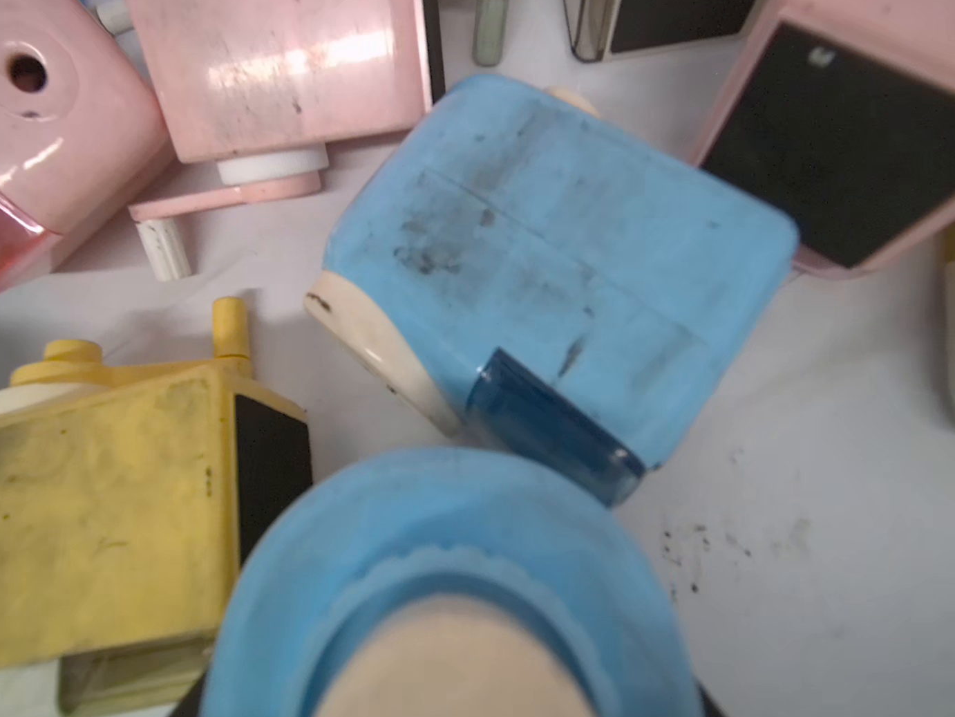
How wide is the blue pencil sharpener at (550, 282), so I know how far to open the claw? Answer in a sentence.
Answer: It's about 7.3cm across.
